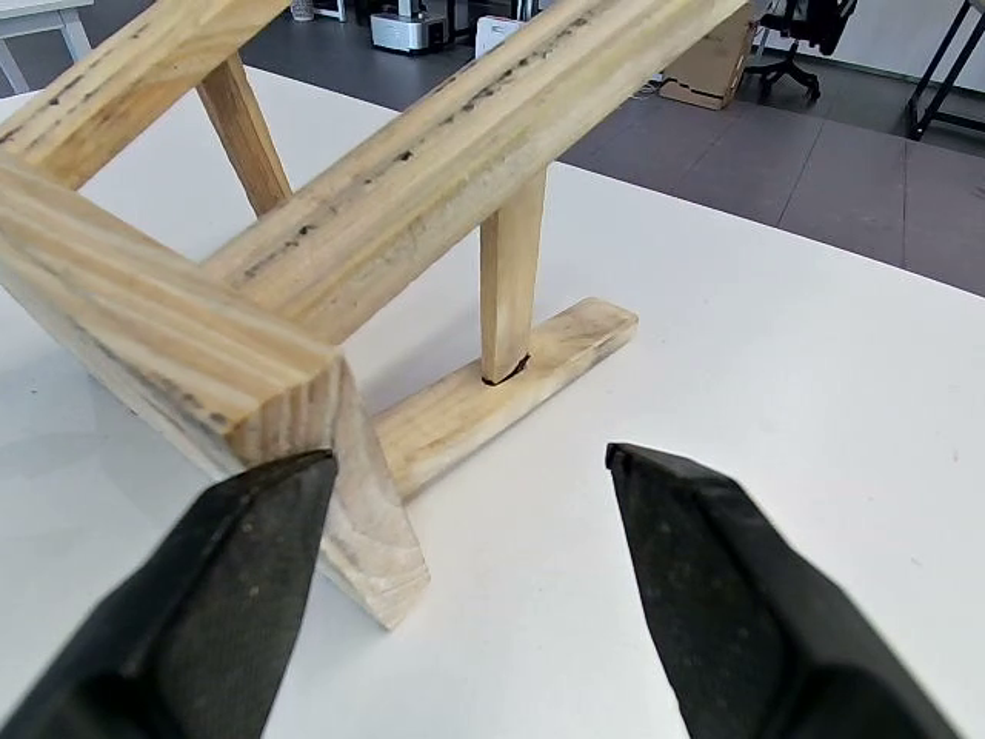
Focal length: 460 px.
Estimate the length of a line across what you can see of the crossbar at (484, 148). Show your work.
Real size ≈ 4.3 cm
Edge pixels: (439, 88), (515, 189)
Size in the image = sqrt((515 - 439)^2 + (189 - 88)^2) = 126 px
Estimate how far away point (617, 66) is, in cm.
15.3
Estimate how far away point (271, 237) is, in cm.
13.6
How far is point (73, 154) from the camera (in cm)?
18.8
